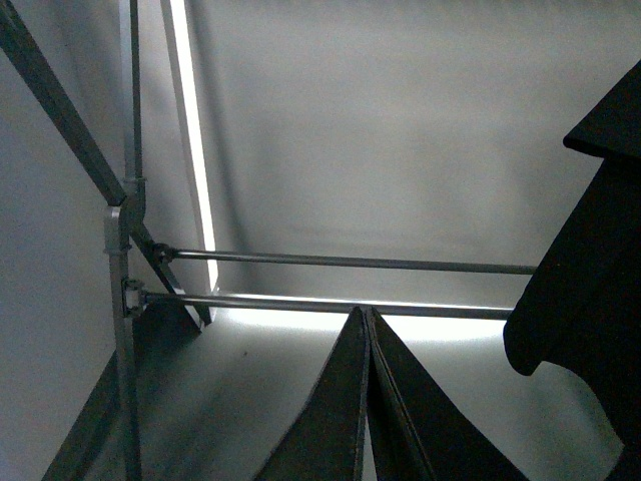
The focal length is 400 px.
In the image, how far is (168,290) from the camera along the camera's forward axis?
1.171 meters

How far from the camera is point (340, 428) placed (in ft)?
0.203

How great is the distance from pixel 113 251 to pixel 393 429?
0.888 m

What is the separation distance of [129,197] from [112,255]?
0.415ft

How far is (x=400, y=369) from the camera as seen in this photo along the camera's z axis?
76 mm

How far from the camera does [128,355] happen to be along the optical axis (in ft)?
3.073

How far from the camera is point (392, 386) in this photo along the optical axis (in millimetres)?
71

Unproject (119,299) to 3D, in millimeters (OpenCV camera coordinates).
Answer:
(-440, 116, 874)

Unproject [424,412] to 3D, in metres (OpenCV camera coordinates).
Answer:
(0.017, 0.027, 0.066)

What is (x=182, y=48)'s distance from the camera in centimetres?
105.8

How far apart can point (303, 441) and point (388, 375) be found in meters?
0.021

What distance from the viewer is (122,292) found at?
0.872 meters

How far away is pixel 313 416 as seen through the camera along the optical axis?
6.4 cm

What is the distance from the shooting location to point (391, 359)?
7.8 cm

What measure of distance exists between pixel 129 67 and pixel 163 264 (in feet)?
1.588

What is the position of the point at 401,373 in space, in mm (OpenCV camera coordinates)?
(15, 24, 74)
